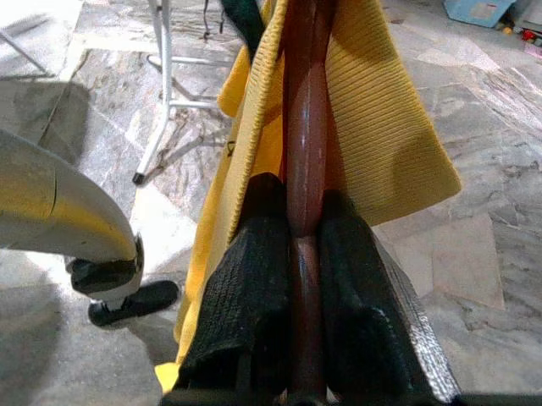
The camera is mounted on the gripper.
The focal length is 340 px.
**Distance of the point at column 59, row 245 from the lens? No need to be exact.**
Around 34 cm.

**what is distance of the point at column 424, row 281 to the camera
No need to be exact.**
Around 94 cm.

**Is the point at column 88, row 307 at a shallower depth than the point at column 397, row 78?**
No.

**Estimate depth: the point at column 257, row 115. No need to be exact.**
Around 7 cm.

